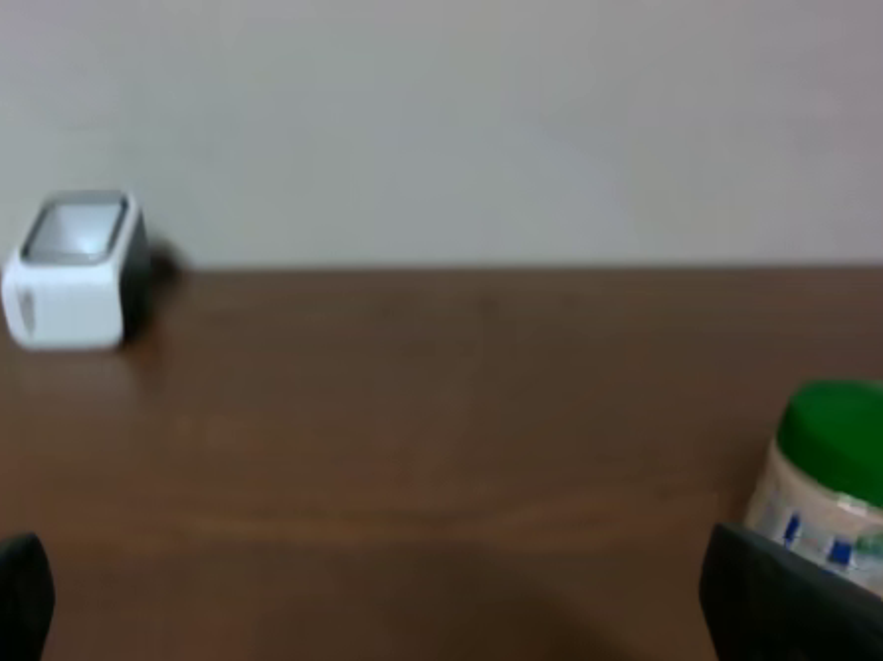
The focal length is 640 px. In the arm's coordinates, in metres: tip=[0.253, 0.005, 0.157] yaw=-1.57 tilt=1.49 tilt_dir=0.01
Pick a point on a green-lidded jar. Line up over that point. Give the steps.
Green-lidded jar: at (874, 458)
Going straight down, the gripper lands: below the picture
Error right in the picture ~ 0.195 m
Error up in the picture ~ 0.137 m
Picture right, in the arm's axes = (cos(yaw), sin(yaw)) = (cos(-1.57), sin(-1.57)) = (0.001, -1.000)
Picture up, in the arm's axes = (-sin(yaw), cos(yaw)) = (1.000, 0.001)
Move = error right * picture right + error up * picture up = 0.195 * (0.001, -1.000) + 0.137 * (1.000, 0.001) = (0.137, -0.195) m
Goal = tip + move = (0.253, 0.005) + (0.137, -0.195) = (0.390, -0.190) m
Length of the move = sqrt(0.137**2 + (-0.195)**2) = 0.238 m
Lined up before the move (within 0.02 m)? 0.238 >= 0.02, so no
